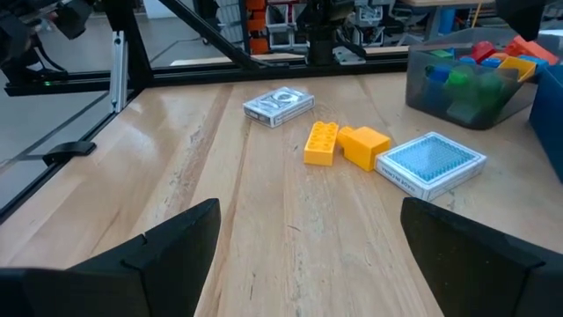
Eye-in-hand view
sideways offset of the yellow brick @ (319, 146) from fingertips = 0.030m to the right.
the yellow brick @ (319, 146) along-axis offset from the gripper tips = 0.211m.
